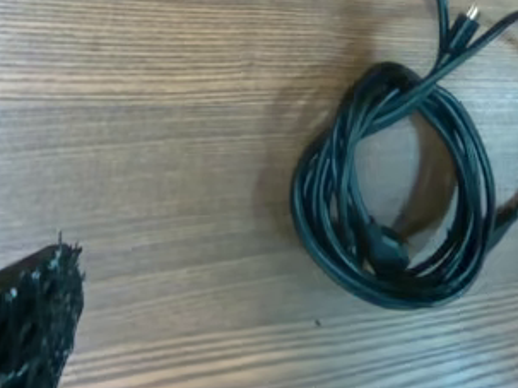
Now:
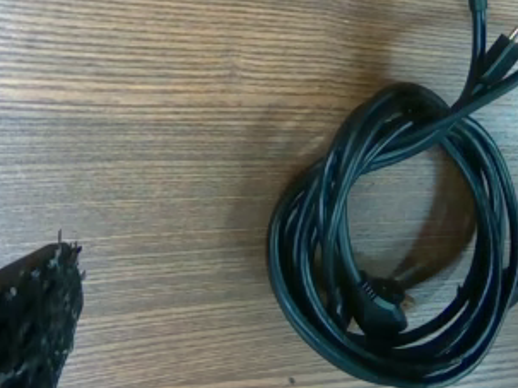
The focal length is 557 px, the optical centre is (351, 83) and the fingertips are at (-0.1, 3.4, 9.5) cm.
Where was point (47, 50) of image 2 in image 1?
[107, 51]
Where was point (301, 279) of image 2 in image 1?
[322, 225]
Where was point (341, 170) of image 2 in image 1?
[347, 131]
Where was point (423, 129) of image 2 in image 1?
[406, 93]
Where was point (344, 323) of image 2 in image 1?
[359, 262]
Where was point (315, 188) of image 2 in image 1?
[327, 148]
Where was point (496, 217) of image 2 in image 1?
[472, 172]
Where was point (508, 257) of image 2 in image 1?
[485, 202]
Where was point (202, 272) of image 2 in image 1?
[238, 230]
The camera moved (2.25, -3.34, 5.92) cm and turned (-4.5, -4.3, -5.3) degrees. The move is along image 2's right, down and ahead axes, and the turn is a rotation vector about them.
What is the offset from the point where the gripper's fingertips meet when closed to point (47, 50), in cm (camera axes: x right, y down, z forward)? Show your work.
Match in image 1: (107, 51)
Lens distortion: small
Without the rotation = (107, 51) rotated by (4.5, 4.3, 5.3) degrees = (159, -12)
Parallax in x = 159 - 47 = 112 px
Pixels from centre = 159 - 351 = -192 px
Depth = (focal length × move right - pixels from centre × move ahead) / parallax = (557 × 2.25 - (-192) × 5.92) / 112 = (1253.25 - (-1136.64)) / 112 = 2389.89 / 112 = 21.3 cm
Right of the camera ≈ -11.8 cm
Down from the camera ≈ -1.3 cm
Offset = (right, down, depth) - fingertips = (-11.8, -1.3, 21.3) - (-0.1, 3.4, 9.5) = (-11.7, -4.7, 11.8) cm
Is that point where the fingertips would close? no
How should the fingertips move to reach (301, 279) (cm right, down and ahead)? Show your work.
Match in image 1: (322, 225)
Lens distortion: small
Without the rotation = (322, 225) rotated by (4.5, 4.3, 5.3) degrees = (353, 178)
Parallax in y = 178 - 279 = -101 px
Pixels from centre = 178 - 83 = 95 px
Depth = (focal length × move down - pixels from centre × move ahead) / parallax = (557 × (-3.34) - 95 × 5.92) / (-101) = (-1860.38 - 562.4) / (-101) = -2422.78 / (-101) = 24.0 cm
Right of the camera = (x - centre x) × depth / focal length = (301 - 351) × 24.0 / 557 = -2.2 cm
Down from the camera = (y - centre y) × depth / focal length = (279 - 83) × 24.0 / 557 = 8.4 cm
Offset = (right, down, depth) - fingertips = (-2.2, 8.4, 24.0) - (-0.1, 3.4, 9.5) = (-2.1, 5.0, 14.5) cm
Is that point where the fingertips would close? no
